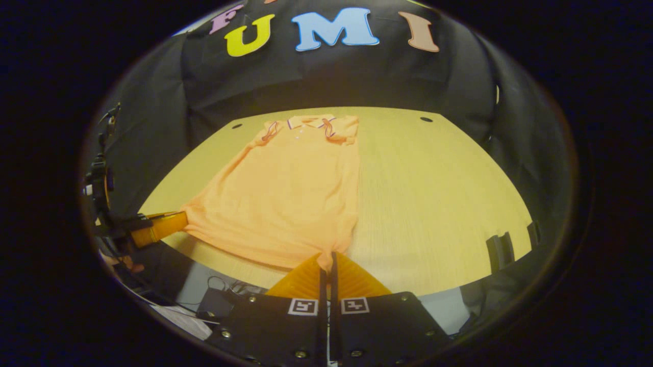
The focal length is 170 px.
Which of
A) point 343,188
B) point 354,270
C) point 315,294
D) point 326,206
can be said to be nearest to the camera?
point 315,294

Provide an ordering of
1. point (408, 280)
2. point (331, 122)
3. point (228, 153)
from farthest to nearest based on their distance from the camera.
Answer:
1. point (331, 122)
2. point (228, 153)
3. point (408, 280)

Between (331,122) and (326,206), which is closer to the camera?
(326,206)

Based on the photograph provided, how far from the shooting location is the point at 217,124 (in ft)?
2.521

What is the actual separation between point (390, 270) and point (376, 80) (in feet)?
2.411

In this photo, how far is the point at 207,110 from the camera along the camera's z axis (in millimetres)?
682

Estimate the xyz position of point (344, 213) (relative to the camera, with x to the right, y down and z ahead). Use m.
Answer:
(0.024, 0.041, 0.225)

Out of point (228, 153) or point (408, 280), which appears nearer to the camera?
point (408, 280)

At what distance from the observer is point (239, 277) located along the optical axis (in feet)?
0.510

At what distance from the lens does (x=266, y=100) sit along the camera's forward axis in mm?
658

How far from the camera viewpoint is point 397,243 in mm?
182

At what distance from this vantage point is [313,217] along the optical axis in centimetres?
22.4

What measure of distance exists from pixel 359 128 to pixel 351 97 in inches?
11.94

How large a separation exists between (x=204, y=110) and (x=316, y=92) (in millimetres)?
708

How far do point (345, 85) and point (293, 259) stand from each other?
0.723 metres

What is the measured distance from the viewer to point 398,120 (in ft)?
1.629

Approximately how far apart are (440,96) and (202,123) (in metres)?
1.346

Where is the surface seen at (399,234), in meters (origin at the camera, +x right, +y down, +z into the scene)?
(0.095, 0.070, 0.192)

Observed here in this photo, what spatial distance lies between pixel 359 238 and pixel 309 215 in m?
0.079

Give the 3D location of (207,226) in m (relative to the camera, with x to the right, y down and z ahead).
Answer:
(-0.195, 0.070, 0.206)

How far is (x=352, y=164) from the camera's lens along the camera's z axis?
31.1 cm

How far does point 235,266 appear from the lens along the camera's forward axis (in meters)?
0.167

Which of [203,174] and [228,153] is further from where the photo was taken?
[228,153]
